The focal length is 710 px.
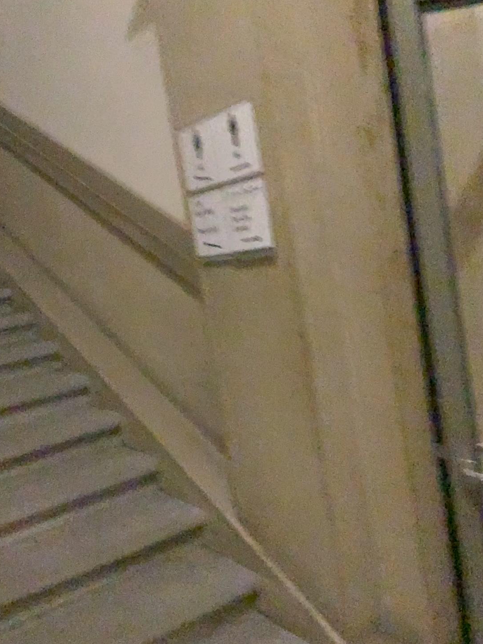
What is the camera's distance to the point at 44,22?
3.76 metres

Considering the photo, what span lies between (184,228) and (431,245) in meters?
1.12

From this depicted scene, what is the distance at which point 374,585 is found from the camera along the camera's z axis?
7.25 ft

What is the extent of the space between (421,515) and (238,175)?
1099 millimetres

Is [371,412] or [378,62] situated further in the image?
[371,412]

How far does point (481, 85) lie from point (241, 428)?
1.27 meters

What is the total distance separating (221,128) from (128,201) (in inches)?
39.4

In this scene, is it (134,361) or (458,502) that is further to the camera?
(134,361)

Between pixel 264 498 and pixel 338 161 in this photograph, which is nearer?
pixel 338 161

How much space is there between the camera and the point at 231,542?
8.42 ft

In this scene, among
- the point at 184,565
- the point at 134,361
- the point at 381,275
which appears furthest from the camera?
the point at 134,361

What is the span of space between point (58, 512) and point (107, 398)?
615mm

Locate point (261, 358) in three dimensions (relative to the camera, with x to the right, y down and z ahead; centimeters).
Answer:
(6, 11, 218)

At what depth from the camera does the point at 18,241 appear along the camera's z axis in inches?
169

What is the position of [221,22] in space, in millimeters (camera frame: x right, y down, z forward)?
(-57, -860, 2021)

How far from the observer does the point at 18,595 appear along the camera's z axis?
7.75 ft

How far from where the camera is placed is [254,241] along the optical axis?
82.8 inches

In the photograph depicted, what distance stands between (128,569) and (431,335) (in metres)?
1.54

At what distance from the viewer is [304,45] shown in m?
1.96

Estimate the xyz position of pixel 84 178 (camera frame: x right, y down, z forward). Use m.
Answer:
(-0.73, -0.67, 3.29)

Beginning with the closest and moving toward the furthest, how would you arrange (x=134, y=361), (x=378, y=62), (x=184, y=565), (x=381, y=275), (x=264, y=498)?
(x=378, y=62) → (x=381, y=275) → (x=264, y=498) → (x=184, y=565) → (x=134, y=361)

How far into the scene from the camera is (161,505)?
282cm

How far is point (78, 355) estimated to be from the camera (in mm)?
3446
